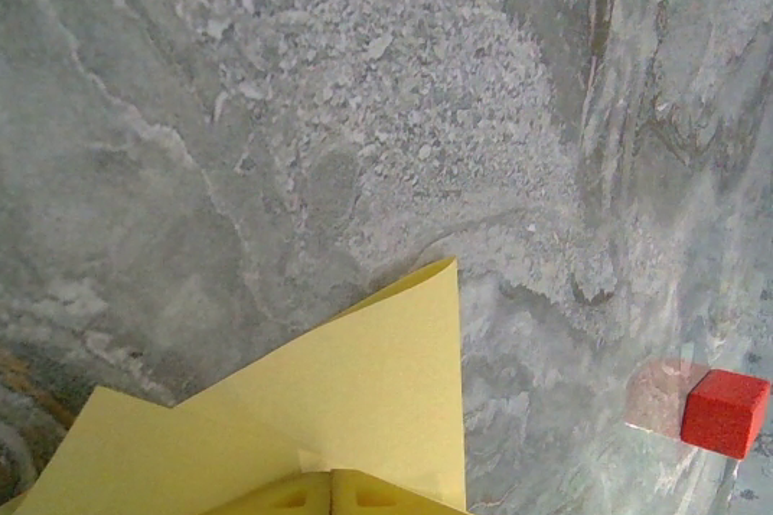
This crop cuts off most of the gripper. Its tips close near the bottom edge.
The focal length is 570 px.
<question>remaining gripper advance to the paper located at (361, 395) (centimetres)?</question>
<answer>1.0</answer>
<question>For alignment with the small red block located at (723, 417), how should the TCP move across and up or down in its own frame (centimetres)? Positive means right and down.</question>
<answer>[+21.5, +12.1]</answer>
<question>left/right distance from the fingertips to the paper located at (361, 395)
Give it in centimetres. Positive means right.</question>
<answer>+0.6</answer>
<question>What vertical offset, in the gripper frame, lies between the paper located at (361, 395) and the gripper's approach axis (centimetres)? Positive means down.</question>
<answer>-1.4</answer>
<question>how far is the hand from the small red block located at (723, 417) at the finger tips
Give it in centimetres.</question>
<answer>30.3</answer>
